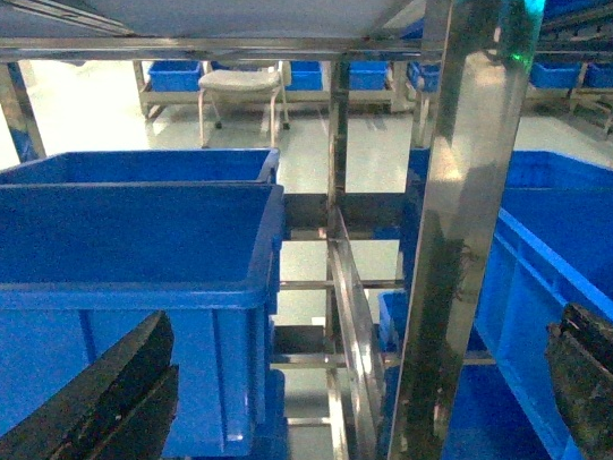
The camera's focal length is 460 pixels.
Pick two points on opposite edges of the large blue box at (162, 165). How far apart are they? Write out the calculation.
True size ≈ 47.6 cm
Opposite edges: (12, 167), (276, 165)
Apparent size = √((276 − 12)² + (167 − 165)²) = 264 px
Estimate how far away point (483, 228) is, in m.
0.23
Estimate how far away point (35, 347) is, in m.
0.36
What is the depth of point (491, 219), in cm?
22.3
